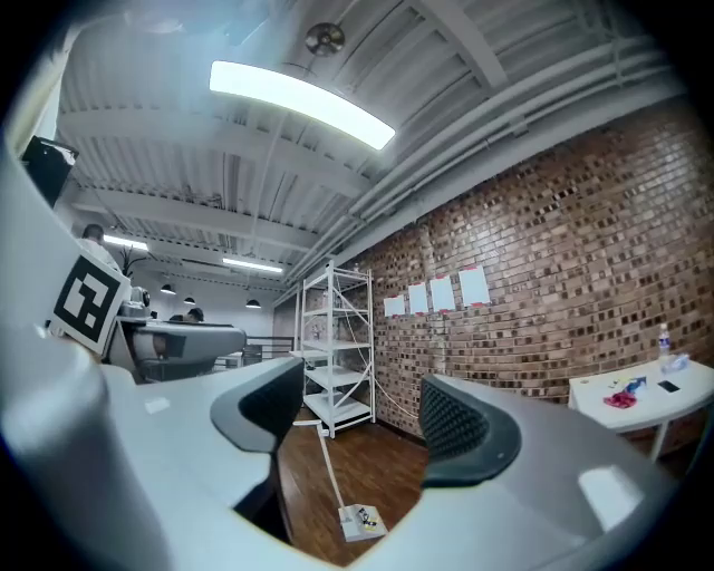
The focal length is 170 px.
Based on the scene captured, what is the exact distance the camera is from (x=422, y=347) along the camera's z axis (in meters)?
1.472

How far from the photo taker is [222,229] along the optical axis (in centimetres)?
212.2

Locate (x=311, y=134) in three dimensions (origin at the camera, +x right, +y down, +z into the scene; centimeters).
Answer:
(-45.6, -142.6, 131.9)

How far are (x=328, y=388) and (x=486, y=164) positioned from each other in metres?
2.654

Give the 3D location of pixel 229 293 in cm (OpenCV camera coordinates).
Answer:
(-389.9, 42.3, 436.5)

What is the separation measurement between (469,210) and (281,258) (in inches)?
158.79

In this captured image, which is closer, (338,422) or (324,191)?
(338,422)

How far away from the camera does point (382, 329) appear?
1.942m

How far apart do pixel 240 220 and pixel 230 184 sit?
653mm

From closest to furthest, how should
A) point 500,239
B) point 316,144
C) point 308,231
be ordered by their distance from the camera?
point 500,239
point 316,144
point 308,231

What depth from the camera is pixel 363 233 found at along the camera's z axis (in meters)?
2.598

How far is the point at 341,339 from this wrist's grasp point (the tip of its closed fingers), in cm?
268.7

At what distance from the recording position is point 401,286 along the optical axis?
1.816 m

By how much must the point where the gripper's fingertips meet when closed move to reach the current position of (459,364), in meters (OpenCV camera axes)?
(0.815, 0.625, 1.050)

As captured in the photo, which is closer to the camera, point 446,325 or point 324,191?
point 446,325

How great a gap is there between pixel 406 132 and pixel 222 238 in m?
3.764

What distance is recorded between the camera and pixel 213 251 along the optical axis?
11.039 ft

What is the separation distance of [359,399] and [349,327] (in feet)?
3.399

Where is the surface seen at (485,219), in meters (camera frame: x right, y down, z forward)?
(1.044, -0.498, 1.148)

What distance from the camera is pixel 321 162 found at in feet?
5.020

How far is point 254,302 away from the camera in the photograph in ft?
14.868

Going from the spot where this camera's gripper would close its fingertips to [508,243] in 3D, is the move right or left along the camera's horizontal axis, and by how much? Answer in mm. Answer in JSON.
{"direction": "right", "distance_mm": 1114}

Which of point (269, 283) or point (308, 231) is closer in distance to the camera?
point (308, 231)

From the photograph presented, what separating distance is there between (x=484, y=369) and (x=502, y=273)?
0.718m

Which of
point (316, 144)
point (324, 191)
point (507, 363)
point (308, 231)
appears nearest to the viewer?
point (507, 363)

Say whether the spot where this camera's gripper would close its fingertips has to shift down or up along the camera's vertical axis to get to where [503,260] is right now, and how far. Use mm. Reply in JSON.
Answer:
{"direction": "up", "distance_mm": 196}

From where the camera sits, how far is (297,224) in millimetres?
2795
